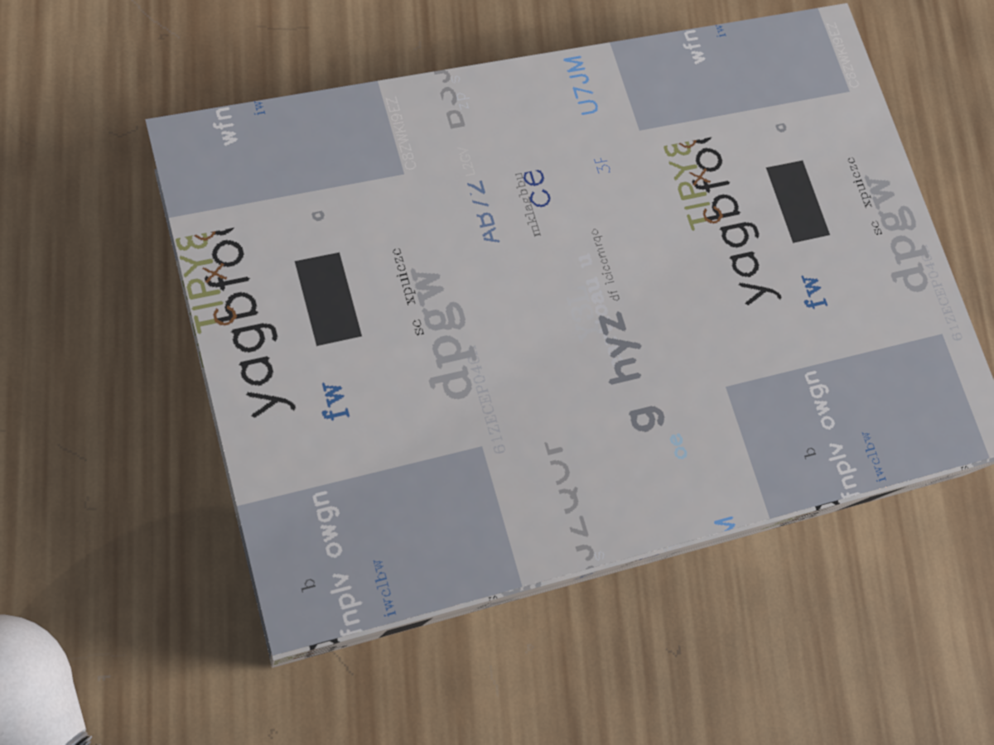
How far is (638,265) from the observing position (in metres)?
0.33

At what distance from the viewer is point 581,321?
1.053 feet

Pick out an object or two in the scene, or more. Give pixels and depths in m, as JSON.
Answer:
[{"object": "book", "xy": [562, 318], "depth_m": 0.320}]

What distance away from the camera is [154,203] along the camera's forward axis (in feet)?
1.12

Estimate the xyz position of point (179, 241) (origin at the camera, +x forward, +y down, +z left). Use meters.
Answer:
(0.308, -0.032, 0.078)

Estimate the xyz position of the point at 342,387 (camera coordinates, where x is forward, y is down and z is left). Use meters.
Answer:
(0.305, 0.004, 0.038)

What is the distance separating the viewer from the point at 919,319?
1.113 ft

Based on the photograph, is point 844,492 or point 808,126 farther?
point 808,126

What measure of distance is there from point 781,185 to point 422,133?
9.9 cm

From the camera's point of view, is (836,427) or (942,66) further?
(942,66)

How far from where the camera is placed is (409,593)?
29.4 centimetres

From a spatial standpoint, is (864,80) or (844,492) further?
(864,80)

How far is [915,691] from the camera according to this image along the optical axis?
0.34 m

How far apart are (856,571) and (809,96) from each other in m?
0.13

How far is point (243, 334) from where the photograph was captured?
0.998 ft

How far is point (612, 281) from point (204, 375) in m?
0.11

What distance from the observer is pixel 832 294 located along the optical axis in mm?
337
